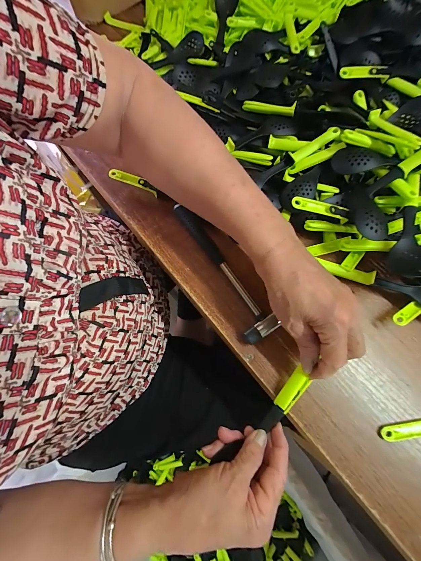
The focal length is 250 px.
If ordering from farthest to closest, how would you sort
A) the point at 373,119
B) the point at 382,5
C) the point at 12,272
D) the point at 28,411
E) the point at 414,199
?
the point at 382,5 > the point at 373,119 > the point at 414,199 > the point at 28,411 > the point at 12,272

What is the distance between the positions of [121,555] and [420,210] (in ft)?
1.603

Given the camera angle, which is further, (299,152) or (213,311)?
(299,152)

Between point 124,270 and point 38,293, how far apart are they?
13.5 cm

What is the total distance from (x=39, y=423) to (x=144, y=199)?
0.929 ft

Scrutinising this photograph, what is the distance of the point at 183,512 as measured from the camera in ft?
0.681

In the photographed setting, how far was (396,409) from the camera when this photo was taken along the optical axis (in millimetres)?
275

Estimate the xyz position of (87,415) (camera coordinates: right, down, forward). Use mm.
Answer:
(-154, 169, 308)

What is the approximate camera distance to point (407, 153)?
304 millimetres

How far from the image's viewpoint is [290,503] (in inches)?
26.70

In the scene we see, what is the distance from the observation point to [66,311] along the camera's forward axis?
22.5 cm

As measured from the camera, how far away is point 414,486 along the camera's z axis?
0.256 m

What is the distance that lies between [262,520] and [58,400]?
204 millimetres

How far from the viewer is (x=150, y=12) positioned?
47.4 centimetres

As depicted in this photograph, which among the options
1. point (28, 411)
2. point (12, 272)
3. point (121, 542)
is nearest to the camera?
point (12, 272)

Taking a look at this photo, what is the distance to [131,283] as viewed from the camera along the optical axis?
1.067 ft

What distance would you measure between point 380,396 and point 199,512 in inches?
8.81

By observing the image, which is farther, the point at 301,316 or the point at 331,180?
the point at 331,180

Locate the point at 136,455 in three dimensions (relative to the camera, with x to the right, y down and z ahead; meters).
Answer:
(-0.123, 0.290, 0.408)

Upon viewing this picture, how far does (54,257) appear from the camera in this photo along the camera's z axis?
0.680ft

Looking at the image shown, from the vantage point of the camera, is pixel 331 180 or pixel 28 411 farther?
pixel 331 180

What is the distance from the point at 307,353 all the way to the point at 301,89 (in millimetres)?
399

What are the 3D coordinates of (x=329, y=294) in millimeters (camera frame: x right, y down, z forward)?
(104, 12, 215)
